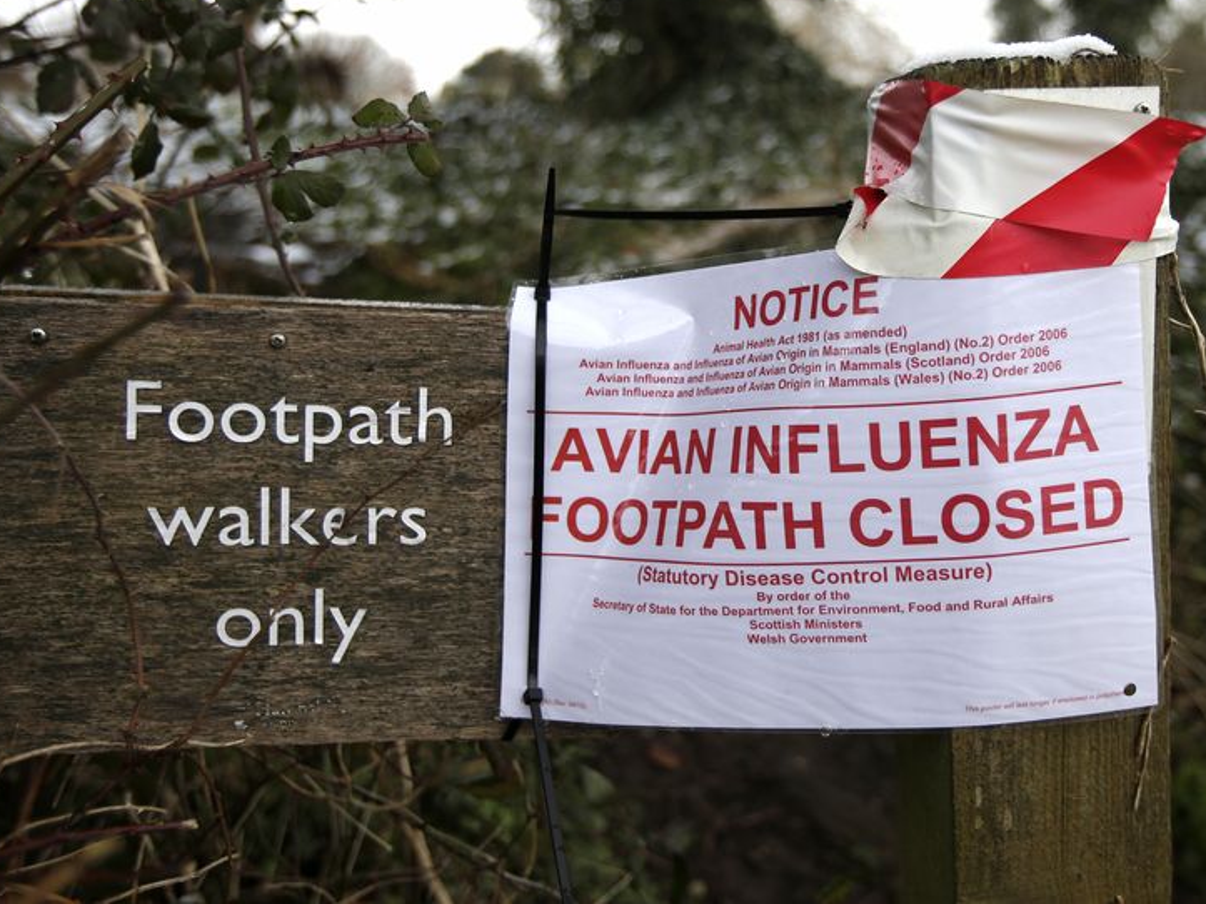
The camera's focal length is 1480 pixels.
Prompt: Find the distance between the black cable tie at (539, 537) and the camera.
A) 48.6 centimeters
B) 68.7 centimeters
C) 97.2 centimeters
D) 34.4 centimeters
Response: B)

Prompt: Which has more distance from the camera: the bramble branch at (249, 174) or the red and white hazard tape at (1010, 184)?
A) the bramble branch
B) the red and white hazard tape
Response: A)

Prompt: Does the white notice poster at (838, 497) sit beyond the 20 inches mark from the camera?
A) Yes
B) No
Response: A)

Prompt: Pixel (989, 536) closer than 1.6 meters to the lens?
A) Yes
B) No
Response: A)

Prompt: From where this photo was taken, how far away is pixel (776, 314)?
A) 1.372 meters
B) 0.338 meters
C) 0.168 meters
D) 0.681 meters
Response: D)

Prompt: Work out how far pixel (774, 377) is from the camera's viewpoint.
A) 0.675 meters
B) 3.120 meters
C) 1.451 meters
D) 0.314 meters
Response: A)

